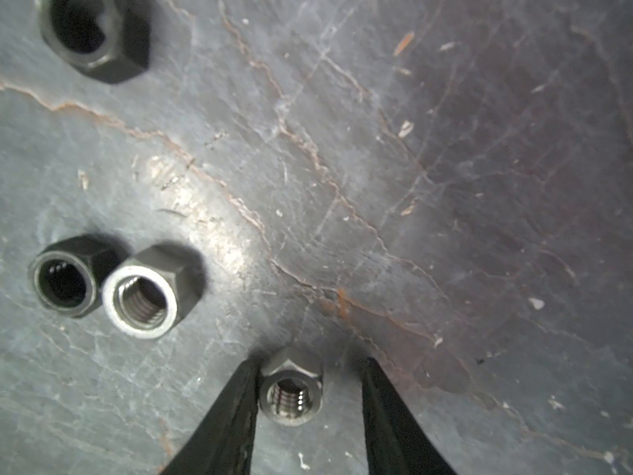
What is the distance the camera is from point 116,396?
103mm

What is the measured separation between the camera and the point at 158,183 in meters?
0.083

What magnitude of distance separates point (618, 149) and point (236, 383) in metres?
0.135

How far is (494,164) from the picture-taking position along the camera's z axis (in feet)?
0.268

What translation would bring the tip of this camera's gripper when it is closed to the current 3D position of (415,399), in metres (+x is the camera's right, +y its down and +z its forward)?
(0.041, 0.009, 0.006)

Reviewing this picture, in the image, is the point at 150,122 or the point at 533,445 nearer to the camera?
the point at 150,122

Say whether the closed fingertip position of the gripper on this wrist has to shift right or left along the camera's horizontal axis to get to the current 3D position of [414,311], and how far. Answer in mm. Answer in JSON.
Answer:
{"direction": "right", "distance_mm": 37}

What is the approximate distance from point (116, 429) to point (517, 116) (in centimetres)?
17.6

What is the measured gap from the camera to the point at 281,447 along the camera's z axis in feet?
0.355

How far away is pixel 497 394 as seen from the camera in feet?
0.335

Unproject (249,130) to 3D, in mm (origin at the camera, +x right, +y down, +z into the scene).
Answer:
(-20, -30, 79)

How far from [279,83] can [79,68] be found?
0.051 meters

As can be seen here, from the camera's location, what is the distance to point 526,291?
9.2 centimetres

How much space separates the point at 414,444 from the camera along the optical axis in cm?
6.4

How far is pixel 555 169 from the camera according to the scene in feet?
0.270

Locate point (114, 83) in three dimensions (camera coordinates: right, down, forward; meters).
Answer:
(-0.059, -0.042, 0.074)

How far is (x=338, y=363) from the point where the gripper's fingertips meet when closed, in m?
0.013

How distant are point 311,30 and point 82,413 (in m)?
0.153

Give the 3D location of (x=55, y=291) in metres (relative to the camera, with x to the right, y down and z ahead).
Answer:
(-0.082, 0.016, 0.082)

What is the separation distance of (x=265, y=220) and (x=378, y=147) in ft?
0.135

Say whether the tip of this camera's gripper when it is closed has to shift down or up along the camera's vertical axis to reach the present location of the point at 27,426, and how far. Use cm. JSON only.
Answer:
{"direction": "down", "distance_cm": 2.4}

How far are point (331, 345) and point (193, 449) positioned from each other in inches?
1.91

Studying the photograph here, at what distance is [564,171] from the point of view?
8.2cm

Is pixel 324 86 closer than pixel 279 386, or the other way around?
pixel 324 86
